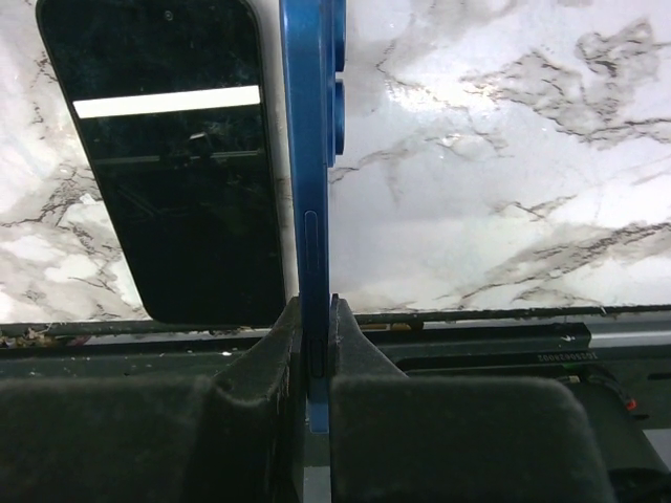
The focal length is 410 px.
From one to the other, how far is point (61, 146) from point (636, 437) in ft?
0.968

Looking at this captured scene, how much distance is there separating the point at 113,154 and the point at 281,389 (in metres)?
0.130

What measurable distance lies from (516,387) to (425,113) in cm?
14.1

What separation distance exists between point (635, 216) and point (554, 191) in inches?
1.72

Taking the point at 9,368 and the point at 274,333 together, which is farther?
the point at 9,368

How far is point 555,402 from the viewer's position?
0.033m

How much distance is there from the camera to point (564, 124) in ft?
0.526

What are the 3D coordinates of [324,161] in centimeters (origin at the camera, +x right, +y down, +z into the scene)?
(-0.3, -1.8, 8.3)

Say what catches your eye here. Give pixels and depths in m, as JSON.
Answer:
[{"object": "blue phone", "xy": [314, 167], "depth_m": 0.083}]

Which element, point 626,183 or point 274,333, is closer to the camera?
point 274,333

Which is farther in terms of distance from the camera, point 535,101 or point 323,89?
point 535,101

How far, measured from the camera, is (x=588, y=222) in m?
0.186

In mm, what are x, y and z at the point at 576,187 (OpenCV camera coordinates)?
(102, -29, 176)

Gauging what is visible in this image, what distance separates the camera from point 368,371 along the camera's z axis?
83mm

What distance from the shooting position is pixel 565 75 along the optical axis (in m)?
0.150

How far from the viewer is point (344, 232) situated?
7.38 inches

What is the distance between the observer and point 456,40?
143mm

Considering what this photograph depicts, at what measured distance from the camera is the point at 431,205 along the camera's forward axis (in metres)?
0.180
